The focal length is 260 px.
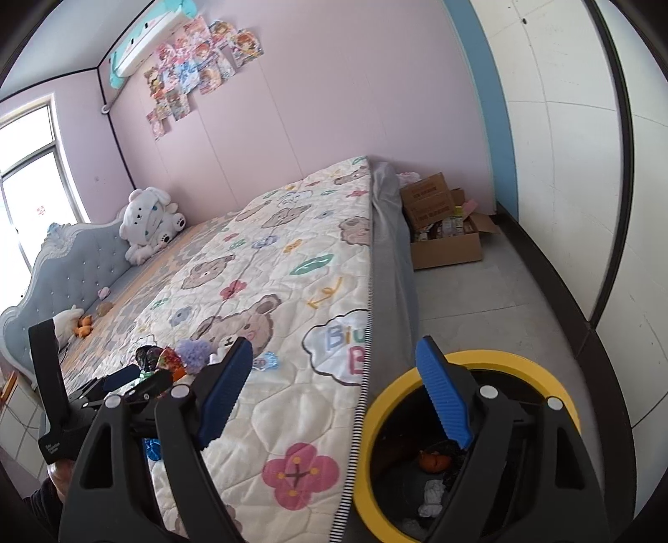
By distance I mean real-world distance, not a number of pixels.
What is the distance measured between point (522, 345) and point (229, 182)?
208.2 centimetres

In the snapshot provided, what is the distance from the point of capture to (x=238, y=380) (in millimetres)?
96

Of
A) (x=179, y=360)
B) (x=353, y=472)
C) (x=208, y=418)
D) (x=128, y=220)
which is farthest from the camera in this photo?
(x=128, y=220)

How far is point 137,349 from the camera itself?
0.438 meters

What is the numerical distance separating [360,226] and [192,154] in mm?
1764

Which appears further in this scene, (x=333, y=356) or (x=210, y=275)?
(x=210, y=275)

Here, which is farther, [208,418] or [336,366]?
[336,366]

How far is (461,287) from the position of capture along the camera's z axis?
3.830 feet

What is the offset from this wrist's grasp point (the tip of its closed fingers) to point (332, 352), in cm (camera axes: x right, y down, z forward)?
(-0.6, 8.0, 22.5)

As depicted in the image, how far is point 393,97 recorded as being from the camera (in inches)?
48.04

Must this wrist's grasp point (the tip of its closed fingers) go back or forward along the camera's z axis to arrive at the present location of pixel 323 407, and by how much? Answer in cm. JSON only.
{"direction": "forward", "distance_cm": 15.2}

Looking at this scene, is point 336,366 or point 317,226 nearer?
point 336,366

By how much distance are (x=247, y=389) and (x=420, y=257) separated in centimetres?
121.6

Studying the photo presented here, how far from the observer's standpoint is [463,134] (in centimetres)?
123.9

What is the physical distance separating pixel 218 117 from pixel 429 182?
1513 millimetres

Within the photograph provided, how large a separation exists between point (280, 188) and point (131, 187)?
1.784m

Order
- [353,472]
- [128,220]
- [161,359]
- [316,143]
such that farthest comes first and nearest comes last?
[128,220]
[316,143]
[161,359]
[353,472]

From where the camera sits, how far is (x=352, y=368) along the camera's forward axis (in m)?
0.320

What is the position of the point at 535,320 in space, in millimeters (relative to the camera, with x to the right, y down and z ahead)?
(844, 207, 825)

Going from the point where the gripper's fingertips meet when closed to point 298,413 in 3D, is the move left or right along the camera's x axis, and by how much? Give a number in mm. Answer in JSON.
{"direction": "left", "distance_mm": 47}

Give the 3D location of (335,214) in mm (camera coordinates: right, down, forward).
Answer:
(-1, -186, 839)

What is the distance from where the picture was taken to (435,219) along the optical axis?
1.357 metres

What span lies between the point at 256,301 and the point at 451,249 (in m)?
1.128

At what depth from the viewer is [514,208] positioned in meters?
1.097

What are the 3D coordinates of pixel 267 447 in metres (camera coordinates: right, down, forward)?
(-0.080, 0.209, 0.243)

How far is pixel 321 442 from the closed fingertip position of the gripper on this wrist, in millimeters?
192

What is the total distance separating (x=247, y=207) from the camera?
1582 millimetres
